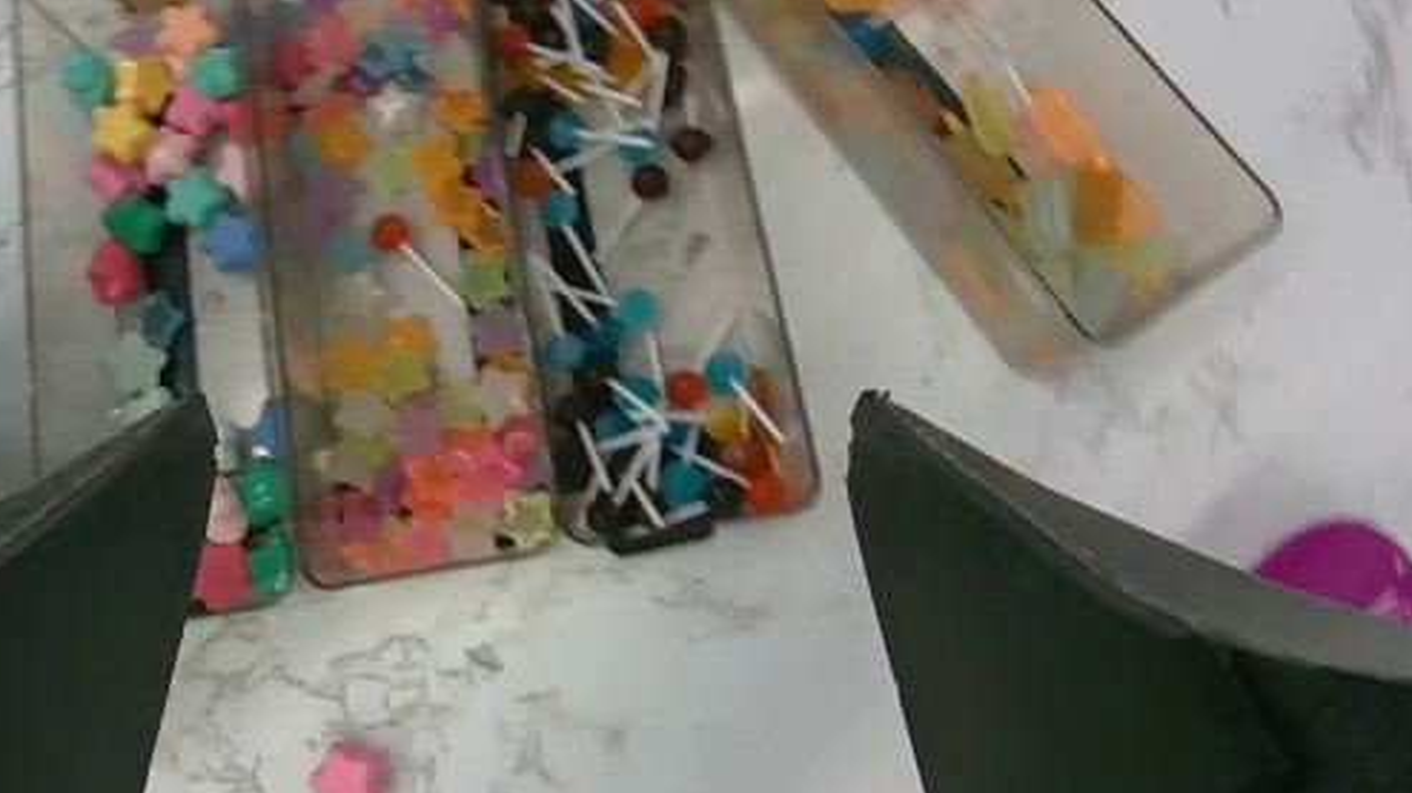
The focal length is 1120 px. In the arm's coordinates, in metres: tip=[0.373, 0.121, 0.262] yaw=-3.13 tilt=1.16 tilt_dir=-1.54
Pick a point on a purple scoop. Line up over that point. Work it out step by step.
Purple scoop: pixel (1341, 559)
Spot straight below the gripper: (572, 542)
Gap right in the picture ≈ 0.224 m
Gap up in the picture ≈ -0.011 m
Picture right, in the arm's axes = (cos(yaw), sin(yaw)) = (cos(-3.13), sin(-3.13)) = (-1.000, -0.012)
Picture up, in the arm's axes = (-sin(yaw), cos(yaw)) = (0.012, -1.000)
Move = gap right · picture right + gap up · picture up = 0.224 · (-1.000, -0.012) + (-0.011) · (0.012, -1.000) = (-0.224, 0.008) m
New position = tip + move = (0.373, 0.121) + (-0.224, 0.008) = (0.149, 0.129) m
Length of the move = √((-0.224)² + 0.008²) = 0.224 m
Lined up before the move (within 0.02 m)? 0.224 ≥ 0.02, so no
